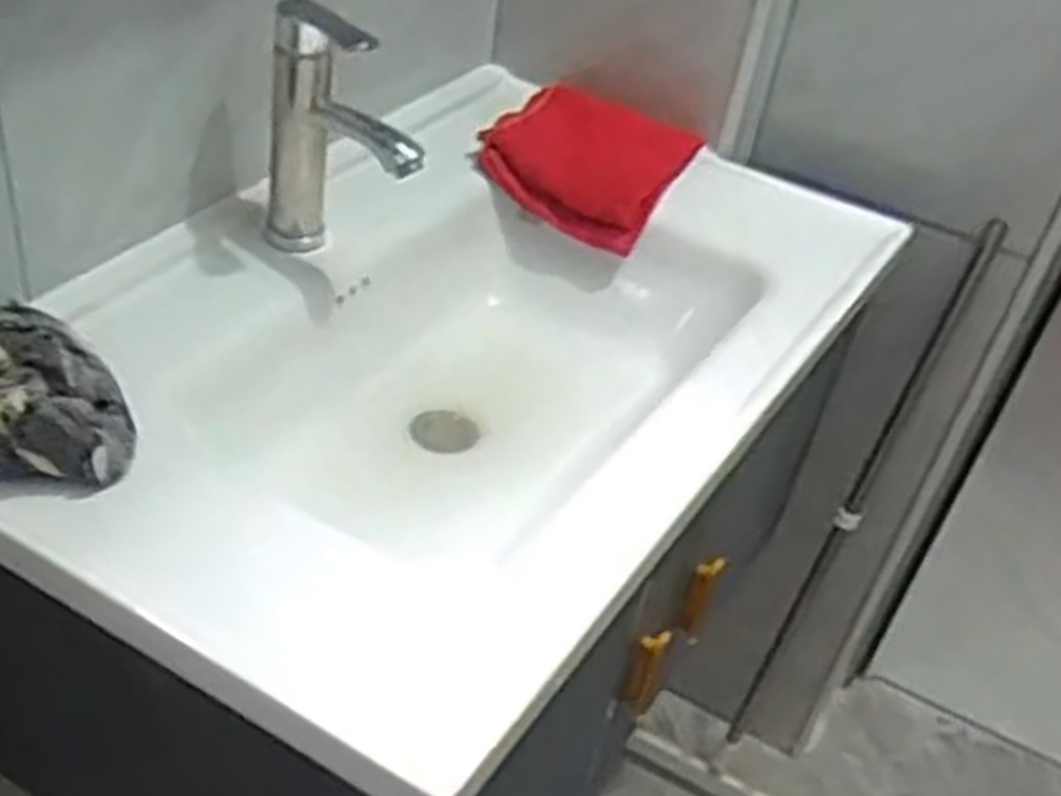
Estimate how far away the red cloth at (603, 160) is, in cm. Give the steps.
Edge pixels: (480, 133), (650, 218)
Physical size: about 18.2 cm
Size in pixels = sqrt((650 - 480)^2 + (218 - 133)^2) = 190 px
Focal length: about 1180 px
Distance = focal length * physical size / size in pixels = 1180 * 18.2 / 190 = 113.0 cm
